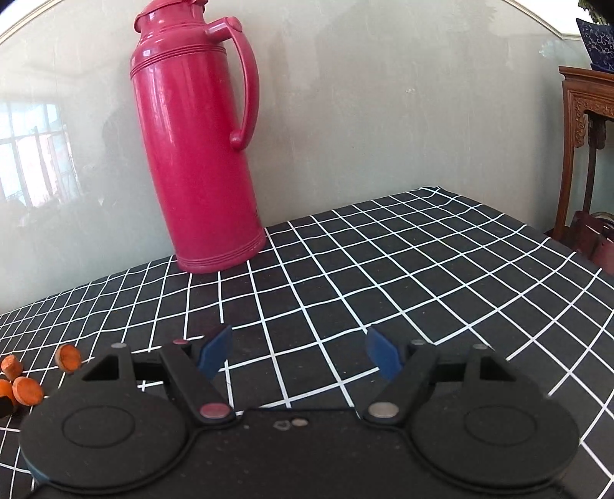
Measure the straight-line distance from the spot at x=434, y=332 to the spot at x=311, y=131.
A. 0.167 m B. 0.783 m C. 0.361 m
C. 0.361 m
Where along the depth axis is the spot at x=432, y=179, counting from the camera?
A. 0.946 m B. 0.532 m
B. 0.532 m
The spot at x=311, y=131 — depth?
A. 0.434 m B. 0.718 m C. 0.262 m D. 0.159 m
A. 0.434 m
depth from camera for the spot at x=154, y=70
A. 0.240 m B. 0.397 m C. 0.145 m D. 0.088 m
A. 0.240 m
Tell me the distance from the camera to the spot at x=296, y=39.
A. 2.777 m B. 1.404 m C. 0.359 m D. 0.710 m
C. 0.359 m
